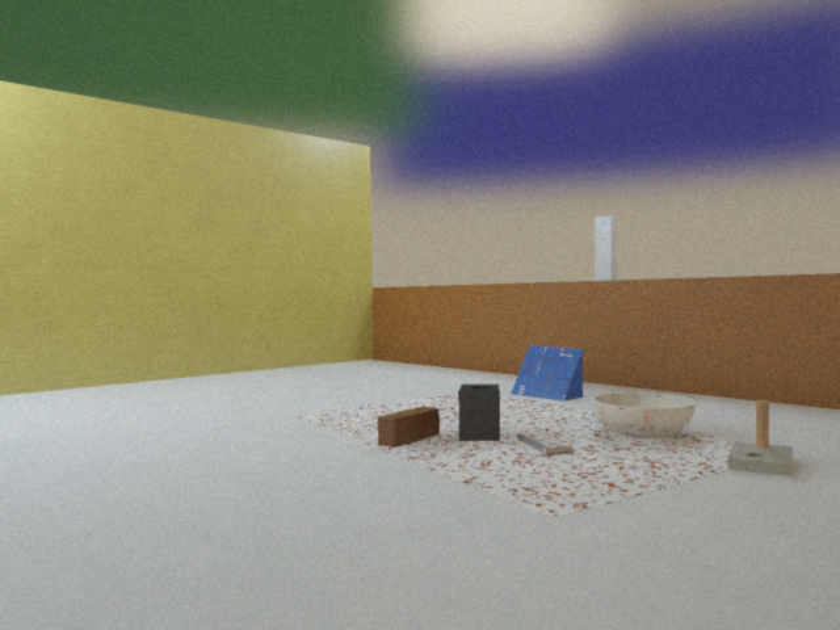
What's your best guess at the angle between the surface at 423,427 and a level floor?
Approx. 90 deg.
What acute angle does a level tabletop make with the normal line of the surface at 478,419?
Approx. 0 deg.
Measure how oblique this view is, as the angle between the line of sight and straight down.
Approx. 88 deg.
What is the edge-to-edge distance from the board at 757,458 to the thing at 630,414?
Approx. 7 cm.
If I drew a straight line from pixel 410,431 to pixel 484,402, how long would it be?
Approx. 10 cm.
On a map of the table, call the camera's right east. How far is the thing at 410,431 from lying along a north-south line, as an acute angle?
Approx. 39 deg.
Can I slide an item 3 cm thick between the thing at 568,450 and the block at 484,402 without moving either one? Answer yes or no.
No.
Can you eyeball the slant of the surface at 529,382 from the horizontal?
Approx. 56 deg.
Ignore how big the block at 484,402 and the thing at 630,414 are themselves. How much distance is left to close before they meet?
Approx. 12 cm.
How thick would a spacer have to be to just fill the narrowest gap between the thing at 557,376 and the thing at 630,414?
Approx. 19 cm.
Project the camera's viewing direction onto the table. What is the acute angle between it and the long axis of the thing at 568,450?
Approx. 14 deg.
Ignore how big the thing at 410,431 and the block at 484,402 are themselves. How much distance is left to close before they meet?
Approx. 3 cm.
